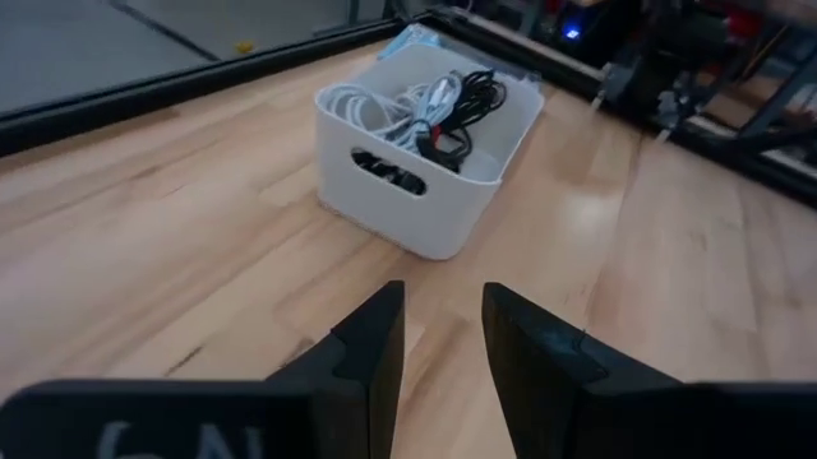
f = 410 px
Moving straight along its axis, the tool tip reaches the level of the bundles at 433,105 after 0.23 meters.
